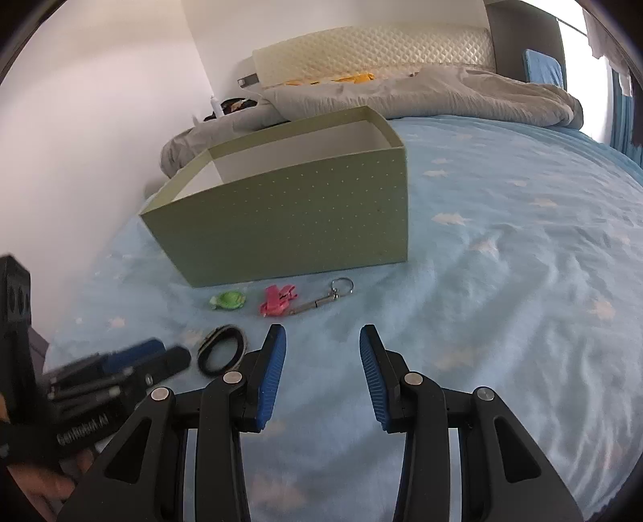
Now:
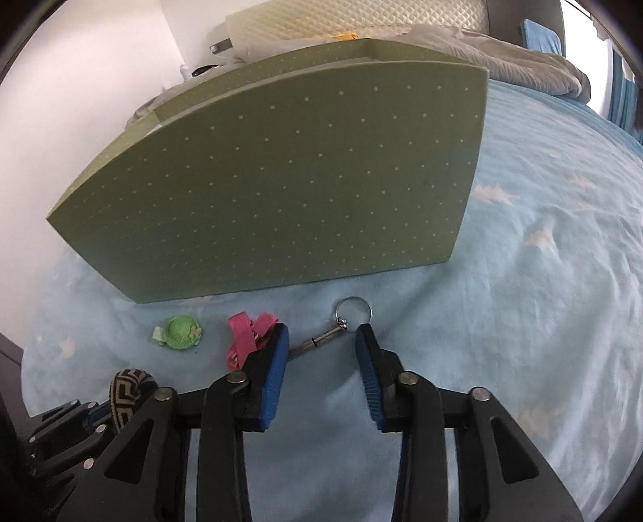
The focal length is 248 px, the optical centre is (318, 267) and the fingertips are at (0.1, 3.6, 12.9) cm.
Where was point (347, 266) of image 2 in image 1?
[340, 261]
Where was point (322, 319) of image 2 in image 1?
[323, 290]
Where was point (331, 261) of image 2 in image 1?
[330, 257]
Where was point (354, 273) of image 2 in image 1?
[345, 267]
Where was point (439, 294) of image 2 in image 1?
[398, 278]
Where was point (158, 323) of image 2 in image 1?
[214, 295]
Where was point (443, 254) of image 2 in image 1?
[402, 255]
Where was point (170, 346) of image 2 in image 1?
[222, 307]
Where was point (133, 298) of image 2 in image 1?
[192, 283]
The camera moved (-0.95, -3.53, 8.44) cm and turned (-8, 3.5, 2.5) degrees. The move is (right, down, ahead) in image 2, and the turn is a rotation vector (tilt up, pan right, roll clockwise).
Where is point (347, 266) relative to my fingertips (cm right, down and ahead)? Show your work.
Match in image 1: (340, 261)
Lens distortion: small
Corrected for the turn = (340, 261) rotated by (8, -3.5, -2.5) degrees = (324, 225)
Shift in y = 225 − 266 = -41 px
Pixels from centre = 225 − 267 = -42 px
Depth = (focal length × move down − pixels from centre × move ahead) ÷ shift = (248 × (-3.53) − (-42) × 8.44) ÷ (-41) = (-875.44 − (-354.48)) ÷ (-41) = -520.96 ÷ (-41) = 12.7 cm
Right of the camera = (x − centre x) × depth ÷ focal length = (347 − 318) × 12.7 ÷ 248 = 1.5 cm
Down from the camera = (y − centre y) × depth ÷ focal length = (266 − 267) × 12.7 ÷ 248 = -0.1 cm
From the fingertips = (right, down, depth) − fingertips = (1.5, -0.1, 12.7) − (0.1, 3.6, 12.9) = (1.4, -3.7, -0.2) cm
Between the fingers? no
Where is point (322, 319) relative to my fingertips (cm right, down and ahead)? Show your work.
Match in image 1: (323, 290)
Lens distortion: small
Corrected for the turn = (323, 290) rotated by (8, -3.5, -2.5) degrees = (308, 255)
Shift in y = 255 − 319 = -64 px
Pixels from centre = 255 − 267 = -12 px
Depth = (focal length × move down − pixels from centre × move ahead) ÷ shift = (248 × (-3.53) − (-12) × 8.44) ÷ (-64) = (-875.44 − (-101.28)) ÷ (-64) = -774.16 ÷ (-64) = 12.1 cm
Right of the camera = (x − centre x) × depth ÷ focal length = (322 − 318) × 12.1 ÷ 248 = 0.2 cm
Down from the camera = (y − centre y) × depth ÷ focal length = (319 − 267) × 12.1 ÷ 248 = 2.5 cm
From the fingertips = (right, down, depth) − fingertips = (0.2, 2.5, 12.1) − (0.1, 3.6, 12.9) = (0.1, -1.1, -0.8) cm
Between the fingers? maybe
